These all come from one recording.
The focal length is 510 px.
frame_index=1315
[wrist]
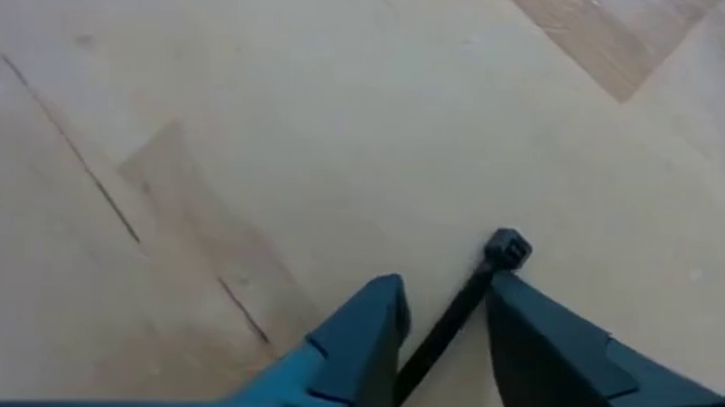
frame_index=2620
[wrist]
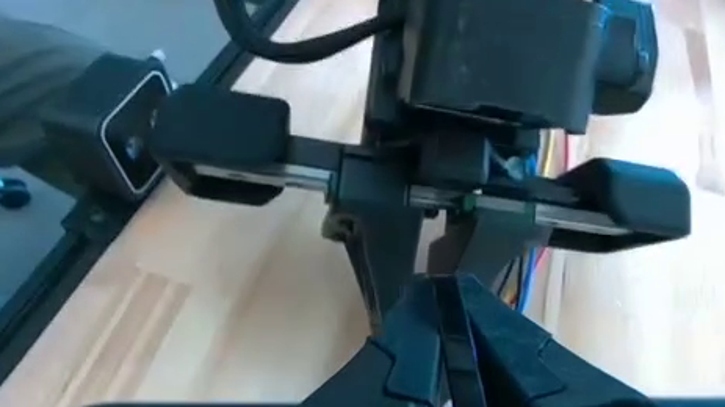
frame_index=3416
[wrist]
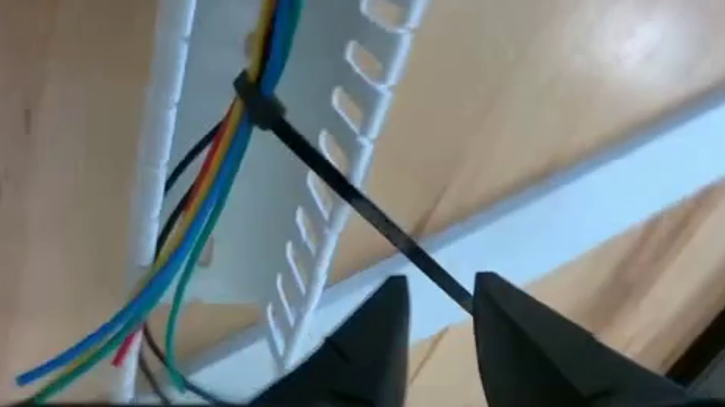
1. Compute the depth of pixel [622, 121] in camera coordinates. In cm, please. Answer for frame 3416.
Looking through the camera, pixel [622, 121] is about 21.2 cm away.
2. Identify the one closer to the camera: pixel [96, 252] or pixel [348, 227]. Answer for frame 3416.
Comparing pixel [96, 252] and pixel [348, 227], the smaller distance from the camera belongs to pixel [96, 252].
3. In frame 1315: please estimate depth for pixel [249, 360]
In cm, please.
From the lens, pixel [249, 360] is about 9.3 cm away.
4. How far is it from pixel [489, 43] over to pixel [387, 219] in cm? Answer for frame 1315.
Pixel [489, 43] and pixel [387, 219] are 4.3 cm apart.
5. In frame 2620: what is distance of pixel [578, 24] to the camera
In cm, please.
Pixel [578, 24] appears at a camera distance of 12.9 cm.
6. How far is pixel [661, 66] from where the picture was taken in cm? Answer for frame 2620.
The distance from the camera to pixel [661, 66] is 32.9 cm.
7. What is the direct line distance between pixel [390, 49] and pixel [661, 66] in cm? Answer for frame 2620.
Measured in 3D, the distance from pixel [390, 49] to pixel [661, 66] is 25.7 cm.
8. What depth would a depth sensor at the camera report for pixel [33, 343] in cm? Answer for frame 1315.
Pixel [33, 343] has a depth from the camera of 9.2 cm.
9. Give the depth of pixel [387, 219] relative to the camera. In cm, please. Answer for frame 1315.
Pixel [387, 219] has a depth from the camera of 9.9 cm.
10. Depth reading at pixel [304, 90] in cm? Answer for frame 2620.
Measured from the camera, pixel [304, 90] is 29.2 cm away.
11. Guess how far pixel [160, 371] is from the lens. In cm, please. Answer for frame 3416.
The z-distance from the camera to pixel [160, 371] is 20.2 cm.
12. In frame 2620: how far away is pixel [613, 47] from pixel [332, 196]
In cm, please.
The estimated distance from pixel [613, 47] to pixel [332, 196] is 10.0 cm.
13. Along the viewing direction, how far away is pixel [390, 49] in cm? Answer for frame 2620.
In camera coordinates, pixel [390, 49] has a depth of 16.6 cm.
